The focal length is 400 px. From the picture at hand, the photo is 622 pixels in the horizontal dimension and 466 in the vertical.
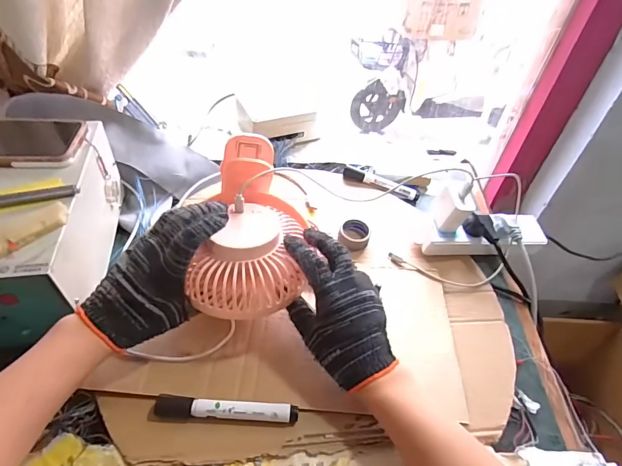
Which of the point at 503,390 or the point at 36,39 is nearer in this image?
the point at 503,390

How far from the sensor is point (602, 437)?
109.1 cm

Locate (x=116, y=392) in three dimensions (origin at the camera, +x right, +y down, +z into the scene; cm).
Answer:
(-19.1, 15.7, 39.5)

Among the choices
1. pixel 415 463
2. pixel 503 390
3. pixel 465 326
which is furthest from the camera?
pixel 465 326

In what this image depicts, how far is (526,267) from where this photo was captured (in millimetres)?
531

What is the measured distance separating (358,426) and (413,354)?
11.3cm

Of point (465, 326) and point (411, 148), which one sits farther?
point (411, 148)

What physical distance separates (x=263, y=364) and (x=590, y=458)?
33.9 cm

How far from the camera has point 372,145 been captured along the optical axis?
2.351ft

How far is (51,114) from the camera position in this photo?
23.56 inches

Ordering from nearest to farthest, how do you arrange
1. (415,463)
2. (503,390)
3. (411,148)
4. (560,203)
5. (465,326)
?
(415,463), (503,390), (465,326), (411,148), (560,203)

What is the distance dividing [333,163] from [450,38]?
2030 mm

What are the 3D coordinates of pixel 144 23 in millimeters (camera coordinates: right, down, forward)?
(-261, -330, 633)

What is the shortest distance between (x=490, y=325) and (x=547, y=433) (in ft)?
0.408

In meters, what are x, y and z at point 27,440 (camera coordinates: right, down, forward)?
(-0.219, 0.160, 0.312)

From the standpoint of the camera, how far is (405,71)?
7.960 feet

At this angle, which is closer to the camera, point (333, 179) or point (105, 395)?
point (105, 395)

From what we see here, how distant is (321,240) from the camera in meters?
0.413

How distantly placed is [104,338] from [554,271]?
121.0 cm

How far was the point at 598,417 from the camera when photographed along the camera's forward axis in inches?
43.48

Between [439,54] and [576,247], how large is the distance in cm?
169.5

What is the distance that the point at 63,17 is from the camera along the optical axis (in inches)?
25.60

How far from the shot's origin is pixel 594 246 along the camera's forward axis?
39.80 inches
